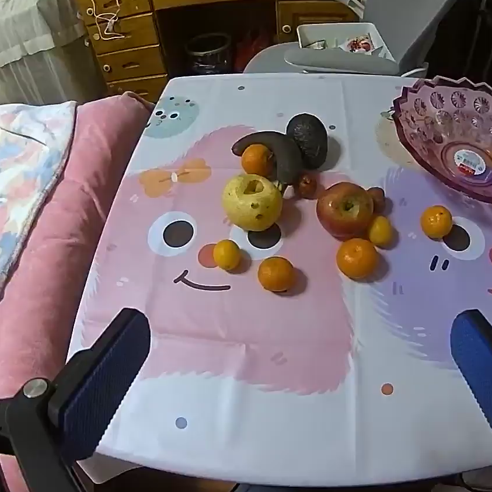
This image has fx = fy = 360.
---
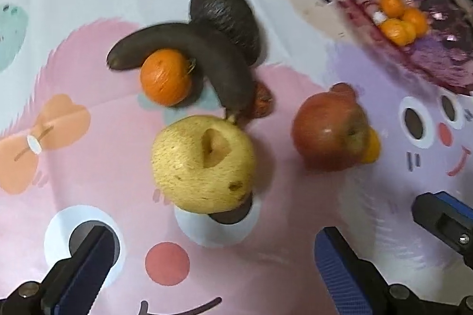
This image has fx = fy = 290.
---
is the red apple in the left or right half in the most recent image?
right
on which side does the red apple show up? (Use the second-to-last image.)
right
